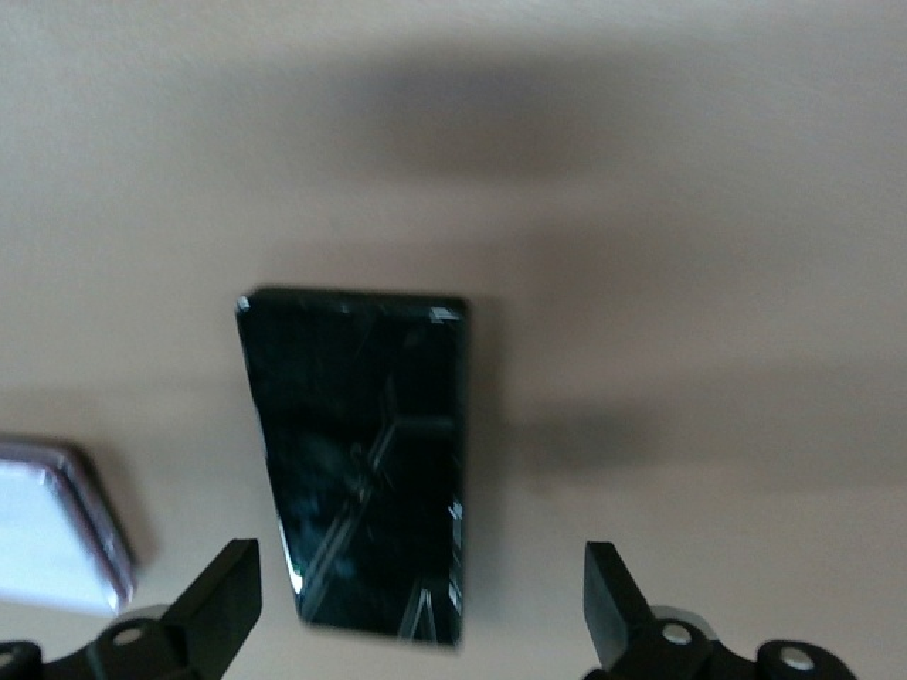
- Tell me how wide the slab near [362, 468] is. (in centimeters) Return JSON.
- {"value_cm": 7.0}
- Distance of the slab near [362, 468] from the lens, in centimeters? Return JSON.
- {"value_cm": 18.7}
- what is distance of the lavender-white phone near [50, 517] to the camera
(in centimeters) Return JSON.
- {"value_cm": 21.5}
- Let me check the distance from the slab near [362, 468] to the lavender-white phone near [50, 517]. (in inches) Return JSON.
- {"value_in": 5.3}
